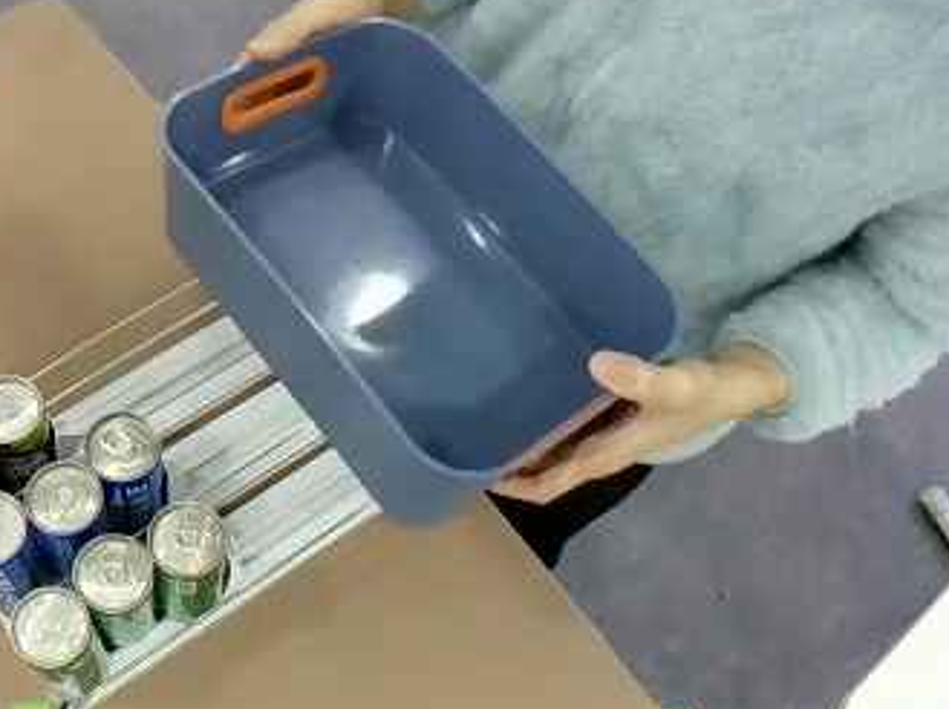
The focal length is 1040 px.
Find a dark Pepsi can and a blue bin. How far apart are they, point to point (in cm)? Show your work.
Dark Pepsi can: pixel (64, 505), depth ≈ 65.8 cm
Blue bin: pixel (411, 263), depth ≈ 67.0 cm
Gap in the image plane ≈ 27.4 cm
Depth gap = 67.0 - 65.8 = 1.2 cm
Distance = √(gap in the image plane² + depth gap²) = √(27.4² + 1.2²) = 27.4 cm
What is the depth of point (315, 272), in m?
0.655
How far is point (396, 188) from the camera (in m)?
0.691
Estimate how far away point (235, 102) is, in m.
0.614
